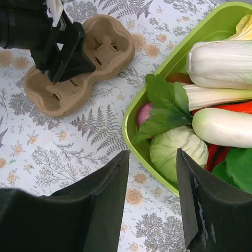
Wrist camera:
The fingertips would draw level with the green tray at pixel (139, 150) after a forward move of 11.7 cm.
To reach the green tray at pixel (139, 150), the hand has to go left.
